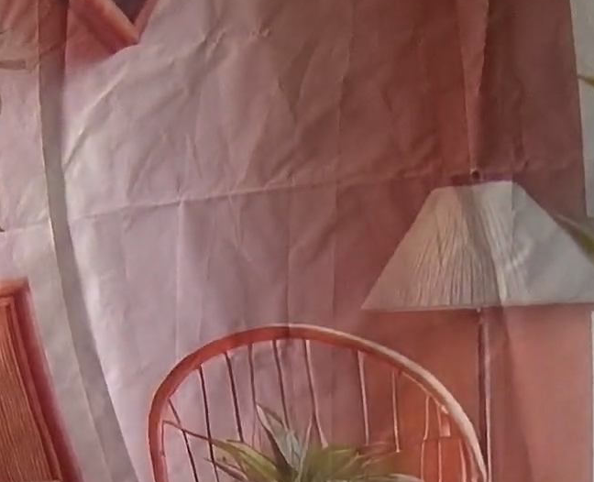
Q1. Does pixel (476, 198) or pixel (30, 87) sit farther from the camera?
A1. pixel (30, 87)

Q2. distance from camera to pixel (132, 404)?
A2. 782 mm

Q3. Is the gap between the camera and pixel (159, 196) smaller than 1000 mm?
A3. yes

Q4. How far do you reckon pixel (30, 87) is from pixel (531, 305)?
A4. 628 mm

